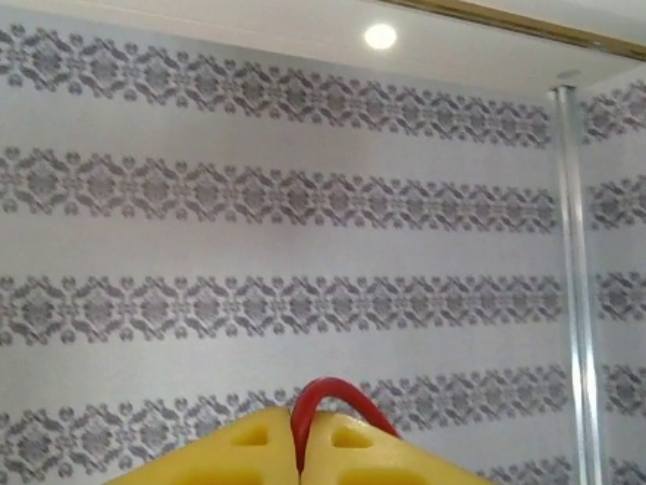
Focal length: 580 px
measured distance the surface at (328,150) to the surface at (351,75): 0.115 meters.
measured depth of the surface at (190,155): 0.672 meters.
nearest pick (the surface at (344,437), the surface at (184,113)): The surface at (344,437).
depth to the surface at (328,150): 0.758 meters.
farther from camera (the surface at (601,212) vs the surface at (254,219)): The surface at (601,212).
the surface at (351,75) depth value: 0.786 meters.
